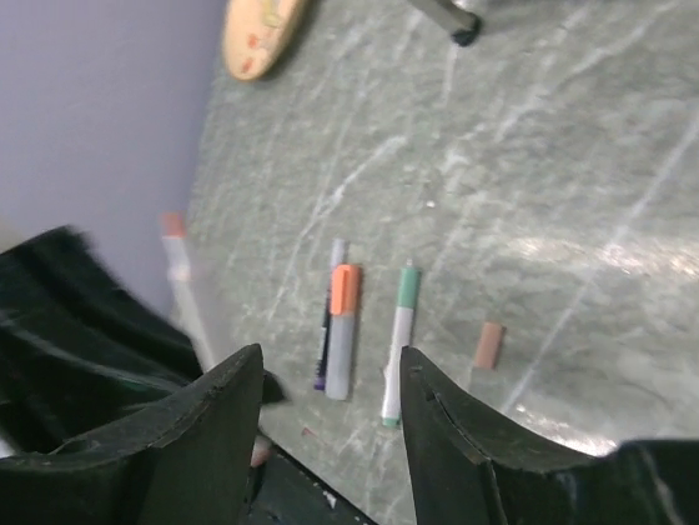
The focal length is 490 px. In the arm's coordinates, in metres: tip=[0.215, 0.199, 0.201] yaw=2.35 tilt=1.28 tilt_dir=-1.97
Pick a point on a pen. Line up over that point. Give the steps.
Pen: at (410, 275)
Where the gripper would land: (616, 378)
Offset right in the picture ≈ -0.141 m
Offset up in the picture ≈ 0.083 m
Picture right, in the arm's axes = (cos(yaw), sin(yaw)) = (cos(2.35), sin(2.35)) = (-0.703, 0.711)
Picture up, in the arm's axes = (-sin(yaw), cos(yaw)) = (-0.711, -0.703)
Move = offset right × picture right + offset up × picture up = -0.141 × (-0.703, 0.711) + 0.083 × (-0.711, -0.703) = (0.040, -0.159) m
Goal = tip + move = (0.215, 0.199) + (0.040, -0.159) = (0.255, 0.040) m
Length of the move = √(0.040² + (-0.159)²) = 0.164 m
Lined up to begin with (within 0.02 m)? 0.164 ≥ 0.02, so no
